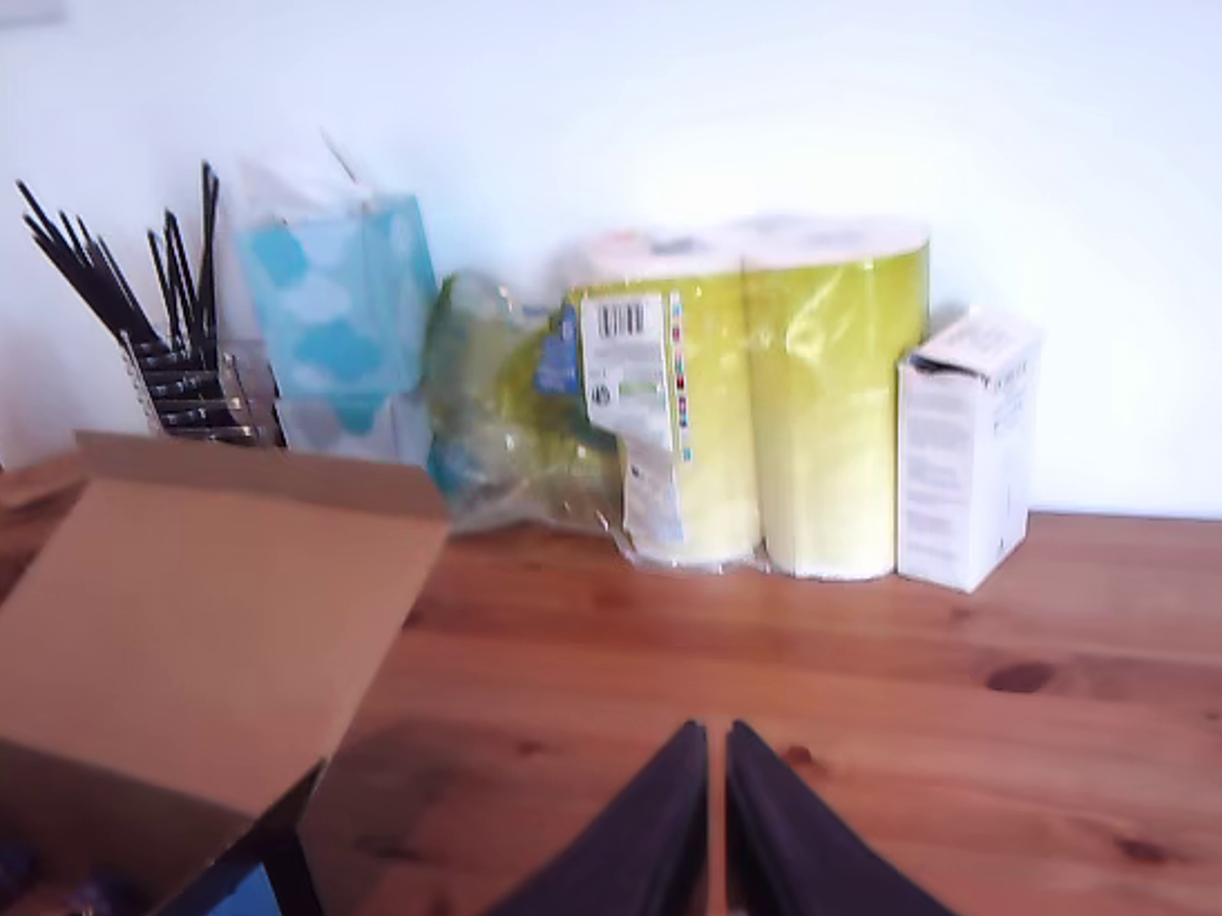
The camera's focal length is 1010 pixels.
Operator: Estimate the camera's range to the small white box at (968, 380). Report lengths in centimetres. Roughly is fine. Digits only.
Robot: 60
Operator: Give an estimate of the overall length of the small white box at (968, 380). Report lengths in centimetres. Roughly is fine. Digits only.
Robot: 18
